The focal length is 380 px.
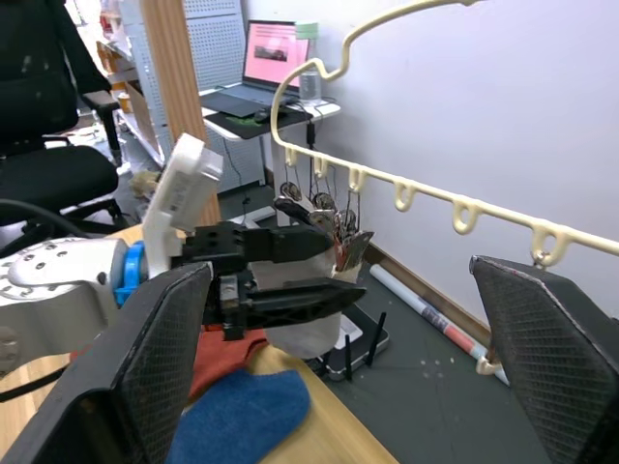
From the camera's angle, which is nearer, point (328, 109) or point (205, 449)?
point (205, 449)

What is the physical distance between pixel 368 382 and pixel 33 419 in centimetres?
104.7

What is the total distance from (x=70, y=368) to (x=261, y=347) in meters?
0.389

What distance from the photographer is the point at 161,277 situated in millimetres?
86

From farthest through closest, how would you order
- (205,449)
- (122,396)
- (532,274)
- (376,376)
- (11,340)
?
(376,376)
(205,449)
(11,340)
(532,274)
(122,396)

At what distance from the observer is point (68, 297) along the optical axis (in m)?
0.205

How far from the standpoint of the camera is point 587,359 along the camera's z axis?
0.207ft

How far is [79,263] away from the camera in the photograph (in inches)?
8.55

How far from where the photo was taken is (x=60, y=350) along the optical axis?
216 mm

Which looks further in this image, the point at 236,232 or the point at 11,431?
the point at 11,431

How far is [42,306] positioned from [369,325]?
97.7cm

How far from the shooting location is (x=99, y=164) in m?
1.267

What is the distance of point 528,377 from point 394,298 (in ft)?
3.973

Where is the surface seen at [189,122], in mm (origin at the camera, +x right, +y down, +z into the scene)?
(-168, -147, 517)

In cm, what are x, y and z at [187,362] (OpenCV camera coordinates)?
(-2.8, 3.0, 8.5)

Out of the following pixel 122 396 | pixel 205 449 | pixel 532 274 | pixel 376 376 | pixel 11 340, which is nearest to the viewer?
pixel 122 396

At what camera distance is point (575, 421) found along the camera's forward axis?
0.066 metres

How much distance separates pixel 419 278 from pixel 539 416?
1.211 metres

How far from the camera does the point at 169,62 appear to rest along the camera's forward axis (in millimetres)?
471

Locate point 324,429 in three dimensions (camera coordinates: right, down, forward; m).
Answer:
(0.013, 0.193, 0.362)

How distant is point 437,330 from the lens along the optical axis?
1146 millimetres

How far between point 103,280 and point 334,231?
0.148 m

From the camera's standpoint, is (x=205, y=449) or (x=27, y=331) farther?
(x=205, y=449)
